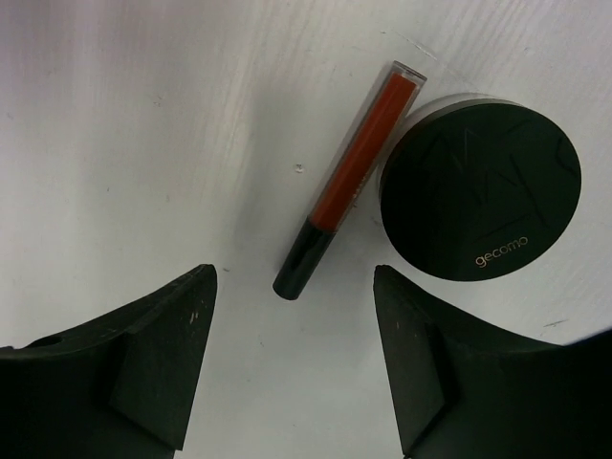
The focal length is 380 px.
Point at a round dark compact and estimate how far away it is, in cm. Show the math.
Position in the image: (481, 188)
Edge pixels: (380, 195), (580, 188)
Size in pixels = √((580 − 380)² + (195 − 188)²) = 200 px
Actual size ≈ 6.2 cm
Distance = focal length × actual size ÷ size in pixels = 380 × 6.2 ÷ 200 = 11.8 cm
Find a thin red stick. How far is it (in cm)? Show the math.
Position in the image: (349, 177)
Edge pixels: (278, 294), (410, 69)
Size in pixels = √((410 − 278)² + (294 − 69)²) = 261 px
Actual size ≈ 10.5 cm
Distance = focal length × actual size ÷ size in pixels = 380 × 10.5 ÷ 261 = 15.3 cm
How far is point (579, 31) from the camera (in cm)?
11.9
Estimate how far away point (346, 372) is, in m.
0.196
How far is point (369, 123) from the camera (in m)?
0.131
